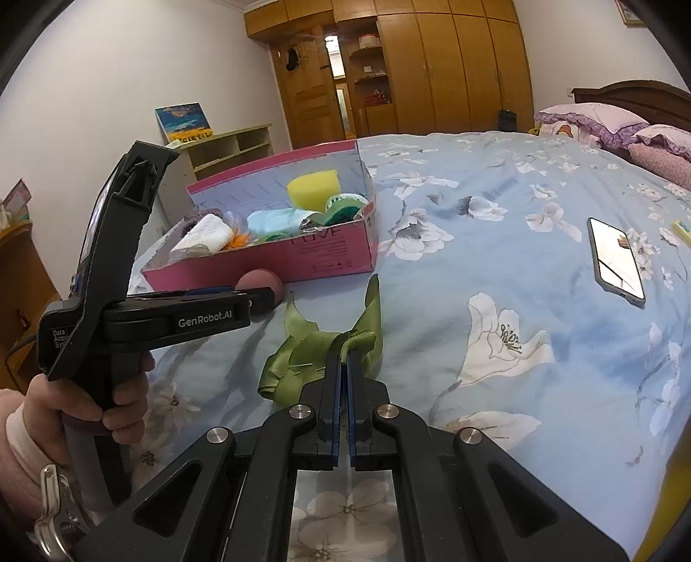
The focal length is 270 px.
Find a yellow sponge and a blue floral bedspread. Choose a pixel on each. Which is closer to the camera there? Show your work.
Yellow sponge: pixel (310, 190), depth ≈ 27.6 cm
Blue floral bedspread: pixel (505, 338), depth ≈ 14.3 cm
Depths: 14.3 < 27.6
Closer: blue floral bedspread
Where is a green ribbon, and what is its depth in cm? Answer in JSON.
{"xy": [298, 363], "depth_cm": 14.0}
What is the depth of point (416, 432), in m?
0.067
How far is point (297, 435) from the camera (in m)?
0.071
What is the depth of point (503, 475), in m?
0.048
